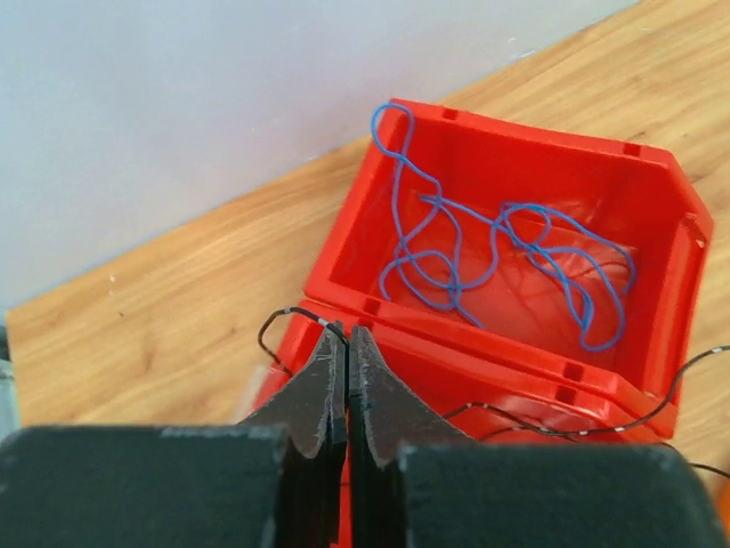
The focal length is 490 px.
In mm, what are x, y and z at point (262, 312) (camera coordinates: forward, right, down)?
(319, -66, 25)

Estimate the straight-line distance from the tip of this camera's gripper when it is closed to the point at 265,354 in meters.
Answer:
0.17

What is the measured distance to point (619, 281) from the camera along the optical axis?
28.8 cm

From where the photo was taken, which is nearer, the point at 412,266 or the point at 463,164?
the point at 463,164

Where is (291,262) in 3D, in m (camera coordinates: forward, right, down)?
(0.329, -0.049, -0.008)

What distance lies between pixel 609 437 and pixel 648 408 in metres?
0.02

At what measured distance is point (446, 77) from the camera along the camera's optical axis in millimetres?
344

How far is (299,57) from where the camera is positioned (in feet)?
0.92

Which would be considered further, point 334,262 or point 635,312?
point 635,312

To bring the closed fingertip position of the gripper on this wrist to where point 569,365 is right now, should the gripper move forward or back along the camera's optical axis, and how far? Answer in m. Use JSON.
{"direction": "forward", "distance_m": 0.054}

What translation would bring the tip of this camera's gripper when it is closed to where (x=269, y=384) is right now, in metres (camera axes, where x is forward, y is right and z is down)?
(0.071, -0.038, 0.031)

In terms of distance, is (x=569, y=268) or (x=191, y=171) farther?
(x=191, y=171)

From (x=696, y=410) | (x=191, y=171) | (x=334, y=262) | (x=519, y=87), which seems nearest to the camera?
(x=334, y=262)

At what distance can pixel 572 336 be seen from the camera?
11.08 inches

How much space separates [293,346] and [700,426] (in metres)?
0.21

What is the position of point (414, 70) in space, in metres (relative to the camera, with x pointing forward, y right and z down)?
(0.325, 0.032, -0.134)

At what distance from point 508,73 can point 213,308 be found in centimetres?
26.5

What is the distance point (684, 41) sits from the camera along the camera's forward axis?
344mm

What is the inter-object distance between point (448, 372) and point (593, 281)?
129 mm

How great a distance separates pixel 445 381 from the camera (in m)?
0.23

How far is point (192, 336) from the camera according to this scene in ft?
1.05

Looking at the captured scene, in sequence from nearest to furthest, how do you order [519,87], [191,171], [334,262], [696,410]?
[334,262], [696,410], [191,171], [519,87]

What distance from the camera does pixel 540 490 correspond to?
1.26 inches

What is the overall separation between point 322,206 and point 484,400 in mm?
175

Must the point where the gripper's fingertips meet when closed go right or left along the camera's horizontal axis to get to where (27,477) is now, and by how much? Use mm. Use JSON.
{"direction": "left", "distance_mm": 17}

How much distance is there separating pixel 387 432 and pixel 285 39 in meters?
0.25

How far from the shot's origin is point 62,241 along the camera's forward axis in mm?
316
